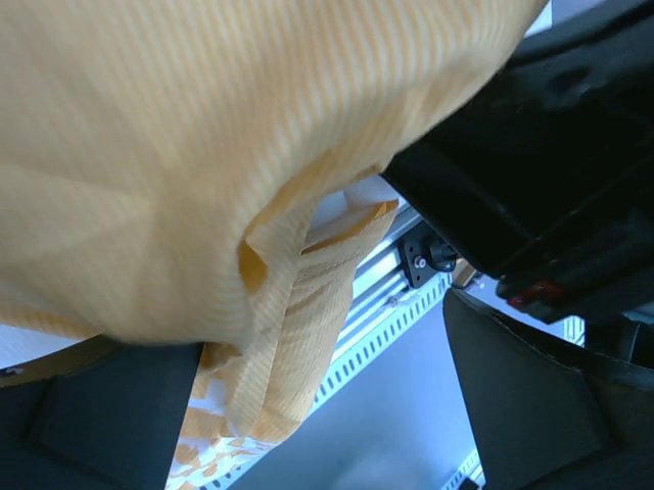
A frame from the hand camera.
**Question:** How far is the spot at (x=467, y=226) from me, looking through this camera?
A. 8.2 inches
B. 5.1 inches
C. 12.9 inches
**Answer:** B

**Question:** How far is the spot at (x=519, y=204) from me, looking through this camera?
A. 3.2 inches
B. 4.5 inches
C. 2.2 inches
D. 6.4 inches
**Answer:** B

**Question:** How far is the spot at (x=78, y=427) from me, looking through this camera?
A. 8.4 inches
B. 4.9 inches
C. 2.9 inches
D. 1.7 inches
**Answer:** C

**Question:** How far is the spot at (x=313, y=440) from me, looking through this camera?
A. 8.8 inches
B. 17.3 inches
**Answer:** B

